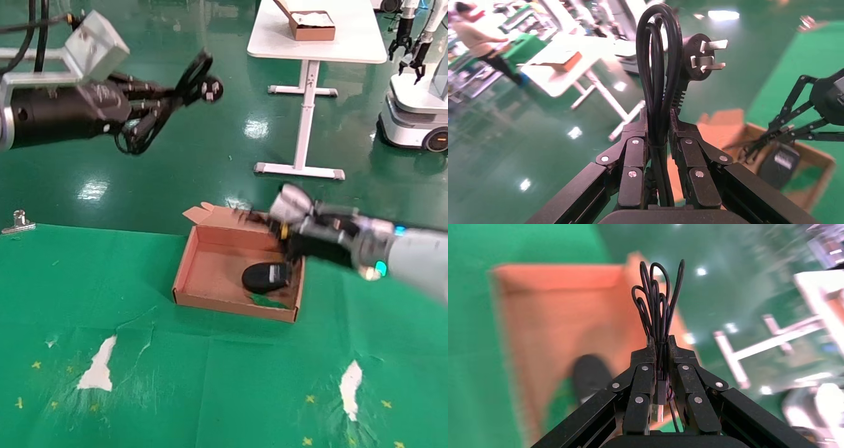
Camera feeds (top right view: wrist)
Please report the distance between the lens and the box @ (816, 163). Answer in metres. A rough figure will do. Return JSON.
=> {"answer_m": 0.4}
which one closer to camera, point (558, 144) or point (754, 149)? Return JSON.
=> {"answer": "point (754, 149)"}
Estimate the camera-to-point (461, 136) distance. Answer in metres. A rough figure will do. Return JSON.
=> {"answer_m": 3.4}
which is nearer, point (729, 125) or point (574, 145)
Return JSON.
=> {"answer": "point (729, 125)"}
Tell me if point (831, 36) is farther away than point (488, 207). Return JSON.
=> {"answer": false}
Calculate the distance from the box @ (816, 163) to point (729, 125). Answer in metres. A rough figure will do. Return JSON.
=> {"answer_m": 0.2}
